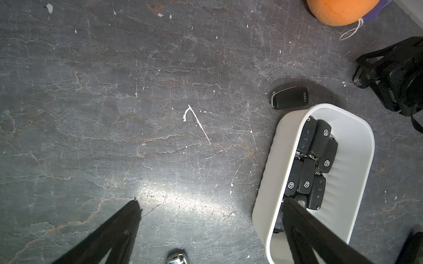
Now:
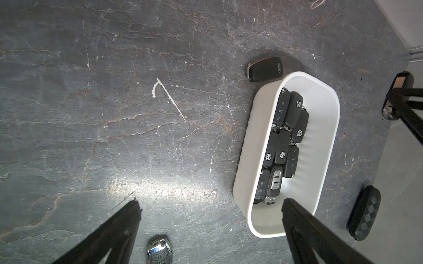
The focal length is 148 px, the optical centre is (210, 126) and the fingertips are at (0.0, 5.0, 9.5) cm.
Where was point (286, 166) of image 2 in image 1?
[310, 196]
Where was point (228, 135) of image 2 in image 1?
[250, 159]
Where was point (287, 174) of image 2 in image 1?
[312, 205]
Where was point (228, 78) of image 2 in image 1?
[252, 105]
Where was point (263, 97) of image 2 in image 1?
[287, 125]
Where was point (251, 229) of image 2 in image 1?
[269, 259]
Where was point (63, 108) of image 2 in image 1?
[114, 128]
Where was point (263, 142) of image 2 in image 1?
[286, 169]
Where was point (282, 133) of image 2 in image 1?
[307, 161]
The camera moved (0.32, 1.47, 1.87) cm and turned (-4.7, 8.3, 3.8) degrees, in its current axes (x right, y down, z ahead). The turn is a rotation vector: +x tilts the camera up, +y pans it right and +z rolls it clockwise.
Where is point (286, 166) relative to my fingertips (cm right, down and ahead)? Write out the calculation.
In image 1: (310, 196)
Lens distortion: small
Corrected for the turn = (310, 196) rotated by (4.7, -8.3, -3.8) degrees = (282, 171)
Shift in y = 171 - 166 = 5 px, too small to triangulate
Estimated depth: about 30.0 cm
Right of the camera: about 15.2 cm
Down from the camera: about 7.6 cm
Offset = (right, down, depth) - fingertips = (15.2, 7.6, 30.0) - (0.0, 5.0, 9.5) = (15.2, 2.6, 20.5) cm
Between the fingers? no
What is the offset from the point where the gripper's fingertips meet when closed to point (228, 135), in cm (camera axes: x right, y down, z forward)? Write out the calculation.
In image 1: (250, 159)
Lens distortion: small
Corrected for the turn = (250, 159) rotated by (4.7, -8.3, -3.8) degrees = (229, 144)
Shift in y = 144 - 135 = 9 px, too small to triangulate
Estimated depth: about 25.7 cm
Right of the camera = (x - centre x) * depth / focal length = (228 - 210) * 25.7 / 148 = 3.1 cm
Down from the camera = (y - centre y) * depth / focal length = (135 - 126) * 25.7 / 148 = 1.6 cm
Offset = (right, down, depth) - fingertips = (3.1, 1.6, 25.7) - (0.0, 5.0, 9.5) = (3.1, -3.4, 16.2) cm
Between the fingers? no
